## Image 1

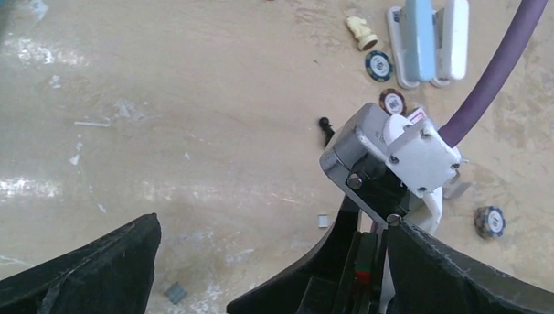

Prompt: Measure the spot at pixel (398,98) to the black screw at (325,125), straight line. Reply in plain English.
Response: Between the spot at pixel (398,98) and the black screw at (325,125), the distance is 119 millimetres.

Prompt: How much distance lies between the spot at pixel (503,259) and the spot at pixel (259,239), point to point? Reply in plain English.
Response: distance from the spot at pixel (503,259) to the spot at pixel (259,239) is roughly 348 millimetres

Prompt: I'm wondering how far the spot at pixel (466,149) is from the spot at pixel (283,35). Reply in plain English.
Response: The estimated distance from the spot at pixel (466,149) to the spot at pixel (283,35) is 286 millimetres.

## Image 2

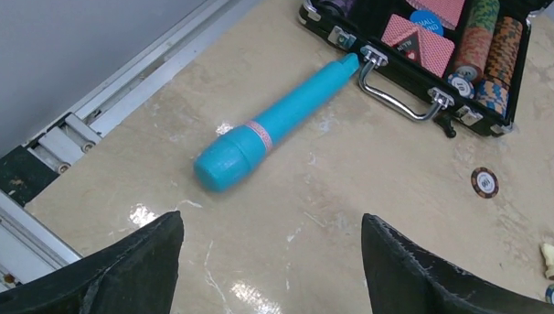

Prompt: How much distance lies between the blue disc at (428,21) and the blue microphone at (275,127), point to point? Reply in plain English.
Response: distance from the blue disc at (428,21) to the blue microphone at (275,127) is roughly 274 millimetres

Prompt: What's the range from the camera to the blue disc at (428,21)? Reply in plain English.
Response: Seen from the camera, the blue disc at (428,21) lies at a depth of 501 millimetres.

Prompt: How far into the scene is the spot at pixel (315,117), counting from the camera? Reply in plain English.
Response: The photo places the spot at pixel (315,117) at a depth of 439 millimetres.

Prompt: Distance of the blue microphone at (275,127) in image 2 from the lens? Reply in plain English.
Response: The range from the camera to the blue microphone at (275,127) in image 2 is 383 millimetres.

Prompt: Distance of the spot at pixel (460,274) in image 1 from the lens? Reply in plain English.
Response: The spot at pixel (460,274) in image 1 is at a depth of 85 millimetres.

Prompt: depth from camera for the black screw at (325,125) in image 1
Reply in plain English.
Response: The distance between the lens and the black screw at (325,125) in image 1 is 414 millimetres.

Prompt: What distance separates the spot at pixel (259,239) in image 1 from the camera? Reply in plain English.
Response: As far as I can tell, the spot at pixel (259,239) in image 1 is 371 millimetres from the camera.

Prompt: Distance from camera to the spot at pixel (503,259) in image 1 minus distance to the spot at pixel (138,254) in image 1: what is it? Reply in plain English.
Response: The extra depth of the spot at pixel (503,259) in image 1 over the spot at pixel (138,254) in image 1 is 379 millimetres.

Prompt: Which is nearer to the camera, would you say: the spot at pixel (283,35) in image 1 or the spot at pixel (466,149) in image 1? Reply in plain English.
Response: Between the spot at pixel (283,35) in image 1 and the spot at pixel (466,149) in image 1, the lens is nearest to the spot at pixel (283,35) in image 1.

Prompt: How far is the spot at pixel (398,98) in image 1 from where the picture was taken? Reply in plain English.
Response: The photo places the spot at pixel (398,98) in image 1 at a depth of 471 millimetres.

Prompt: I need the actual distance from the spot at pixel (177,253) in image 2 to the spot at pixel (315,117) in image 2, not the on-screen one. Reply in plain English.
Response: The actual distance between the spot at pixel (177,253) in image 2 and the spot at pixel (315,117) in image 2 is close to 315 millimetres.

